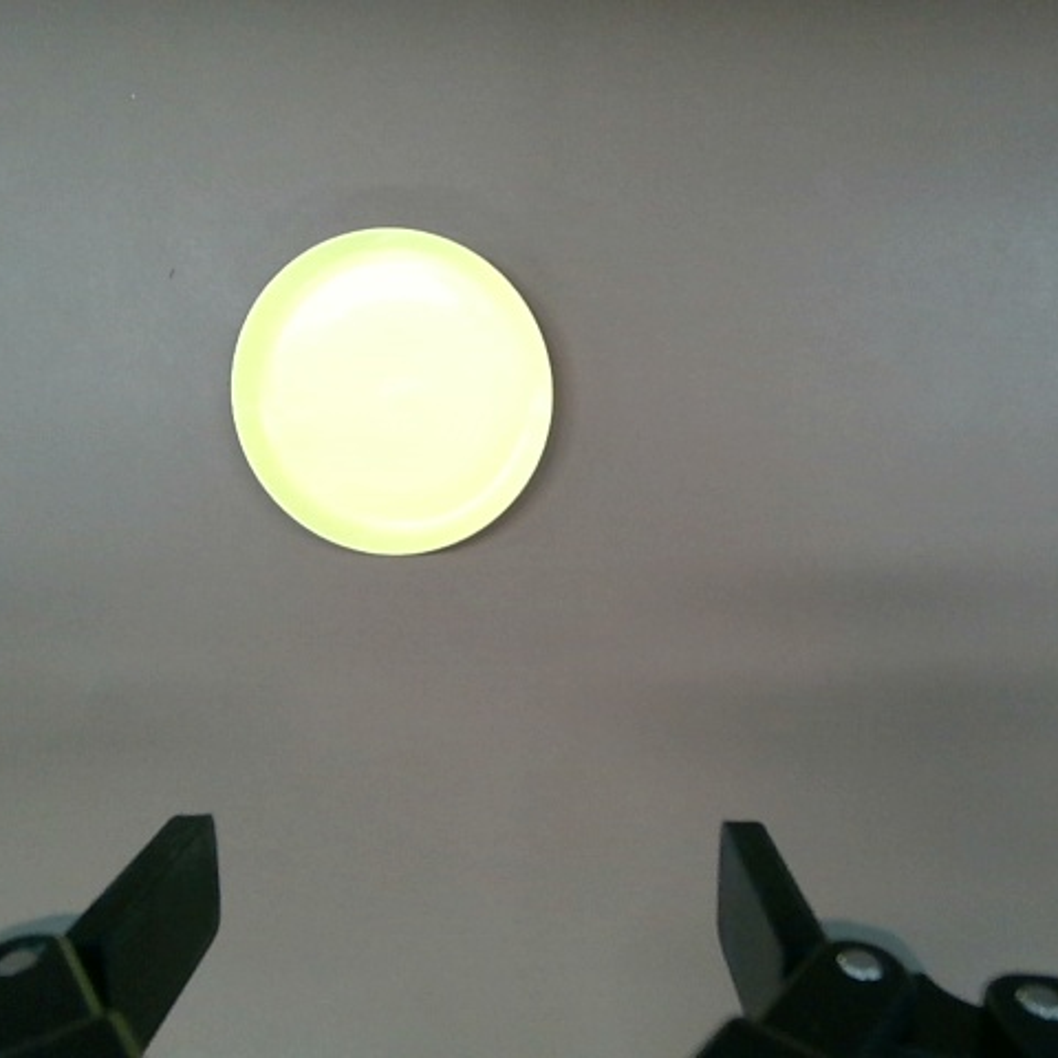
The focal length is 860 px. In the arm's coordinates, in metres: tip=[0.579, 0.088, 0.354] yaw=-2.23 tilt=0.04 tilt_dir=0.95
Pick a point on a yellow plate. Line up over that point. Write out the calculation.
Yellow plate: pixel (389, 375)
Spot straight below the gripper: (535, 562)
Offset right in the image ≈ -0.084 m
Offset up in the image ≈ 0.112 m
Image right, in the arm's axes = (cos(yaw), sin(yaw)) = (cos(-2.23), sin(-2.23)) = (-0.612, -0.790)
Image up, in the arm's axes = (-sin(yaw), cos(yaw)) = (0.790, -0.612)
Move = offset right * image right + offset up * image up = -0.084 * (-0.612, -0.790) + 0.112 * (0.790, -0.612) = (0.140, -0.002) m
Goal = tip + move = (0.579, 0.088) + (0.140, -0.002) = (0.719, 0.086) m
Length of the move = sqrt(0.140^2 + (-0.002)^2) = 0.140 m
Already lined up (within 0.02 m)? 0.140 >= 0.02, so no
